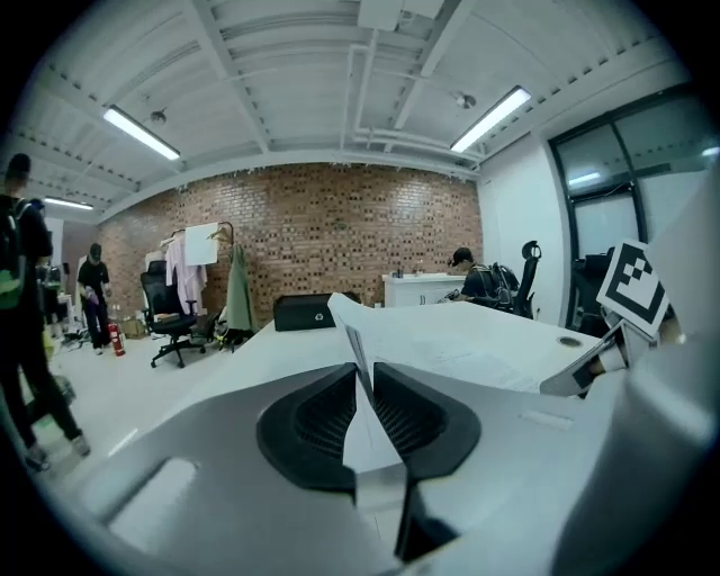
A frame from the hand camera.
How far into the scene is the spot at pixel 352,173, counting from the camera, in m?
2.13
How far is the spot at pixel 428,145 from me, looking through this camera, in m?
1.87
How far away does the spot at pixel 449,152 sit from the point where this was shot, in m?
1.92
